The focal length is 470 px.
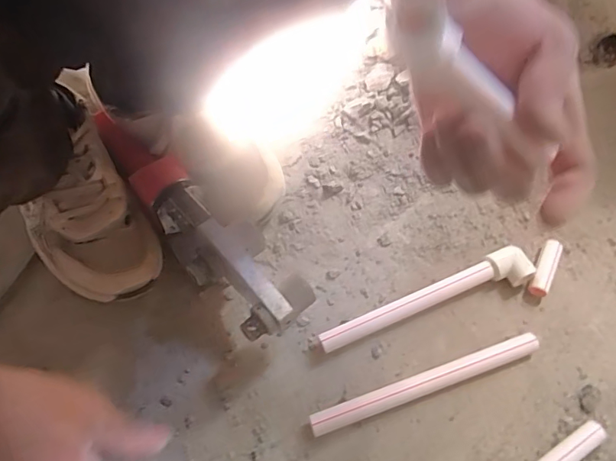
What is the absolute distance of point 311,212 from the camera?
0.566m

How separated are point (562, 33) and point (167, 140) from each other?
379 millimetres

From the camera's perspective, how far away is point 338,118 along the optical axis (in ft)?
2.006

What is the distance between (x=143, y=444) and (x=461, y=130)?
302 millimetres

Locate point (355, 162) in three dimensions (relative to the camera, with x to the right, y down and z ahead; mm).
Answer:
(60, -85, 594)

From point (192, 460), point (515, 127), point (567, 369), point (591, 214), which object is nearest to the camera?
point (515, 127)

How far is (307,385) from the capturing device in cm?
47.7

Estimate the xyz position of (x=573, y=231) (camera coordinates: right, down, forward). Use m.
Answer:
(0.312, 0.001, 0.556)

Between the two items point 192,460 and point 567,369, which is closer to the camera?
point 192,460

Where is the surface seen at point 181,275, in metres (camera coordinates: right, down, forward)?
(-0.139, 0.049, 0.519)

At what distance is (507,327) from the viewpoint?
50.8 cm

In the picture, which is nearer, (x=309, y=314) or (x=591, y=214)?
(x=309, y=314)

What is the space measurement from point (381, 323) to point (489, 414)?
0.135m

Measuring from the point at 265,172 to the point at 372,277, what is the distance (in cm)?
16.8

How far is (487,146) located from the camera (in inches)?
10.26

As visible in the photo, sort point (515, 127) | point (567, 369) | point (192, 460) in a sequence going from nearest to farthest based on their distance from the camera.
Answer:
1. point (515, 127)
2. point (192, 460)
3. point (567, 369)

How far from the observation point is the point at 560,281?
53.3 centimetres

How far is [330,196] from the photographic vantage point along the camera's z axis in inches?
22.74

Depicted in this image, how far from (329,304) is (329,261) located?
5.2 cm

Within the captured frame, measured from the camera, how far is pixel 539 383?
48.2cm

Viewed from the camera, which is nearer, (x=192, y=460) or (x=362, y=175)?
(x=192, y=460)

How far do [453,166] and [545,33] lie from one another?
8.4 centimetres

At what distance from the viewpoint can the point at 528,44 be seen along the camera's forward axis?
262 mm
